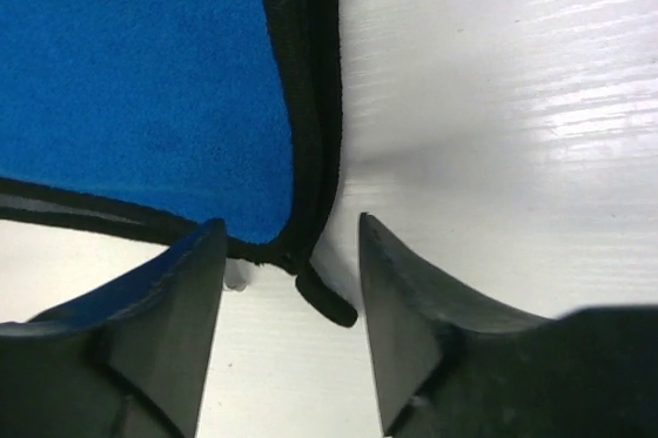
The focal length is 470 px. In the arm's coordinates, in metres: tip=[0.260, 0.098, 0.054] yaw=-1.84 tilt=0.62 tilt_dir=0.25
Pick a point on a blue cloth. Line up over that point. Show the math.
Blue cloth: at (102, 66)
Going straight down, the gripper lands at: (317, 196)
Offset right in the picture: about -0.089 m
Offset up in the picture: about 0.045 m
Picture right, in the arm's axes = (cos(yaw), sin(yaw)) = (cos(-1.84), sin(-1.84)) = (-0.266, -0.964)
Picture up, in the arm's axes = (-sin(yaw), cos(yaw)) = (0.964, -0.266)
Move = offset right * picture right + offset up * picture up = -0.089 * (-0.266, -0.964) + 0.045 * (0.964, -0.266) = (0.067, 0.074) m
Goal = tip + move = (0.260, 0.098) + (0.067, 0.074) = (0.327, 0.172) m
Distance to move = sqrt(0.067^2 + 0.074^2) = 0.100 m
Lined up already (within 0.02 m)? 0.100 >= 0.02, so no
